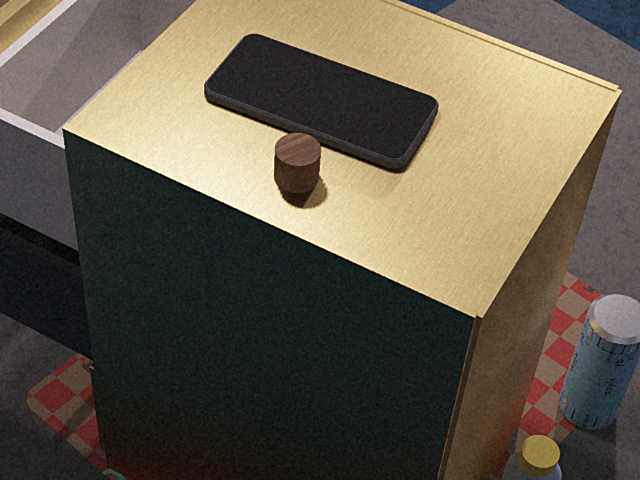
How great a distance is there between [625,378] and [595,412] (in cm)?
5.0

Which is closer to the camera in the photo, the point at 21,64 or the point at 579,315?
the point at 21,64

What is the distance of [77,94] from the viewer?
97.9 centimetres

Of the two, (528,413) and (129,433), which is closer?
(129,433)

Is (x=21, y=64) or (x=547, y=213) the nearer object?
(x=547, y=213)

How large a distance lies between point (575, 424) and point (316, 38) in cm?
46.8

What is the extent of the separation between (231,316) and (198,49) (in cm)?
17.8

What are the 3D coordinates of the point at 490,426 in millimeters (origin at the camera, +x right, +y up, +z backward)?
(127, -139, -956)

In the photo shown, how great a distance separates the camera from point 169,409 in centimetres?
96.5

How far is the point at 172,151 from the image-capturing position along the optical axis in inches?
30.92

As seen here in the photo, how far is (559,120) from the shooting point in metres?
0.823

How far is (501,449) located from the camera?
109.5 centimetres

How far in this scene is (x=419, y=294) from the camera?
72.3 centimetres

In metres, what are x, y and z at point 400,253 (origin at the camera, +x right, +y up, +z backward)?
(0.047, -0.008, -0.740)

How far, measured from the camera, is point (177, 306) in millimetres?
862

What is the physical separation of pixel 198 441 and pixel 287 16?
329mm

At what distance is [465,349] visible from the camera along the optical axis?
73.4 cm
